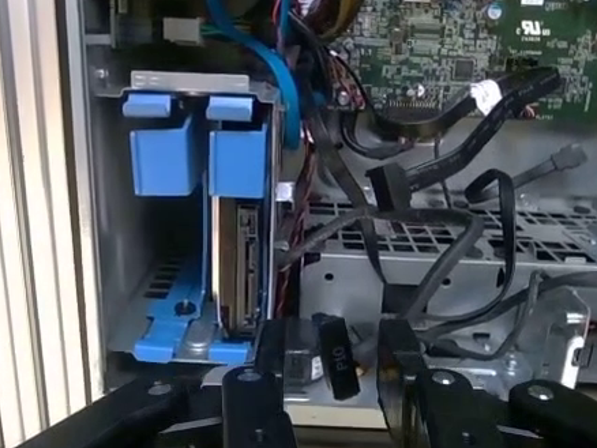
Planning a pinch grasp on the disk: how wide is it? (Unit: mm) approximately 16 mm
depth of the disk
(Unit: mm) approximately 224 mm
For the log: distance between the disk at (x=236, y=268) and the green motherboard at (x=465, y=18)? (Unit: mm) approximately 204 mm
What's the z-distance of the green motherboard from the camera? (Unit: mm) approximately 317 mm
